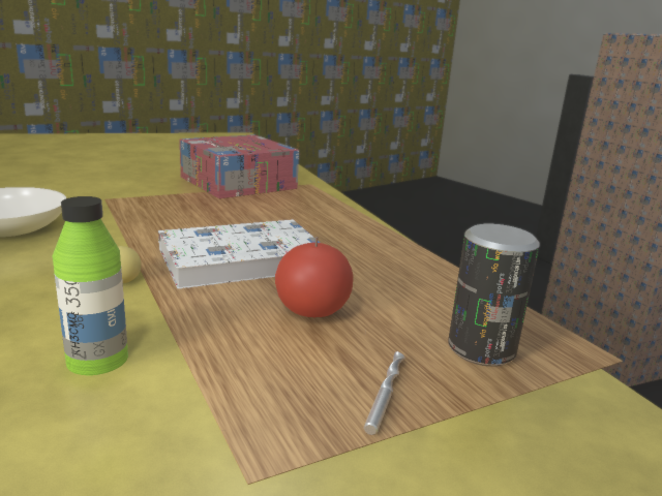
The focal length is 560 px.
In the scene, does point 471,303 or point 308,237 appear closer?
point 471,303

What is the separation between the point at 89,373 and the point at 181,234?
0.285 m

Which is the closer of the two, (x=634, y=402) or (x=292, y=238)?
(x=634, y=402)

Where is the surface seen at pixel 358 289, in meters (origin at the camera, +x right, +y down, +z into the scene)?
(0.033, 0.050, 0.663)

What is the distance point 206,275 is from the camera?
0.646 meters

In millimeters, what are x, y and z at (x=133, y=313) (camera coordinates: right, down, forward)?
(-205, 68, 577)

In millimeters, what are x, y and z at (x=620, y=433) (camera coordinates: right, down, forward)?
(231, 148, 443)

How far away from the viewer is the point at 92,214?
1.437 feet

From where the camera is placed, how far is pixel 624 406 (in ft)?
1.567

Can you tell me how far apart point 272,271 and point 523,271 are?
30.9 centimetres

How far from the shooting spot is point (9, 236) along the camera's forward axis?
0.744 metres

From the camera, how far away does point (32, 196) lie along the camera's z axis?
83.8 centimetres

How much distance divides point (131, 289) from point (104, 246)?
0.191 metres

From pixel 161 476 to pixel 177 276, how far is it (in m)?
0.301

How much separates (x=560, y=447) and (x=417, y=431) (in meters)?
0.108

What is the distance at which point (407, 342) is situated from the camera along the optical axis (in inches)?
21.83

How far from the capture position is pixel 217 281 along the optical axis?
65.5 cm

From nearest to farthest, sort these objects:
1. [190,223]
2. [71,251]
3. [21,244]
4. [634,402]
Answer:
[71,251], [634,402], [21,244], [190,223]

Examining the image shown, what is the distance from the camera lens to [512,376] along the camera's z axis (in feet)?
1.669

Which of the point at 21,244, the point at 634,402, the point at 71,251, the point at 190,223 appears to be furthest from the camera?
the point at 190,223

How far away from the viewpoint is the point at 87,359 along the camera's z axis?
46.6cm

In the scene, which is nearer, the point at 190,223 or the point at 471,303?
the point at 471,303

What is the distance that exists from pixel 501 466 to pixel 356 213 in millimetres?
596
